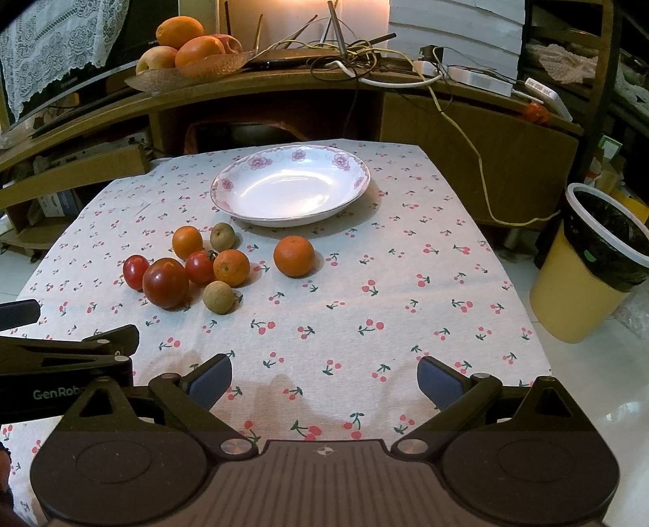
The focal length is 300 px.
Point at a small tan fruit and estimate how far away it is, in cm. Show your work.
Pixel: (217, 295)
Opposite edges: (211, 311), (225, 283)
Span in the image = √((225 - 211)² + (311 - 283)²) = 31 px
Actual span ≈ 2.5 cm
Depth = focal length × actual span / span in the image = 300 × 2.5 / 31 = 24.2 cm
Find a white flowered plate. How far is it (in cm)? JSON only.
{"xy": [291, 185], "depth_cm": 36.1}
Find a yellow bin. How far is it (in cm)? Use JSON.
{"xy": [571, 300], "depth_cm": 45.7}
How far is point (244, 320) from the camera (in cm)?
22.8
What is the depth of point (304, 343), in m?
0.213
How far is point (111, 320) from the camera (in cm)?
22.5
